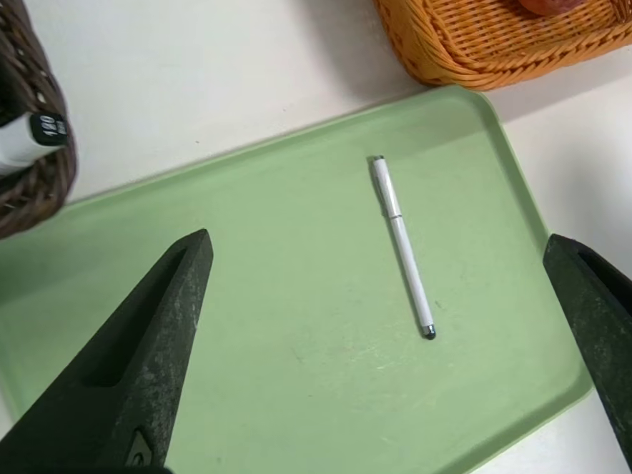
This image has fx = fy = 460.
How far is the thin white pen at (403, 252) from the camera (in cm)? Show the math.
True size ≈ 13.9 cm
Endpoints: (374, 156), (429, 338)
Apparent size = √((429 - 374)² + (338 - 156)²) = 190 px
Depth = focal length · true size / apparent size = 460 · 13.9 / 190 = 33.7 cm
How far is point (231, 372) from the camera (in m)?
0.299
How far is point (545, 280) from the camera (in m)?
0.373
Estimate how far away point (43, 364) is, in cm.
27.1
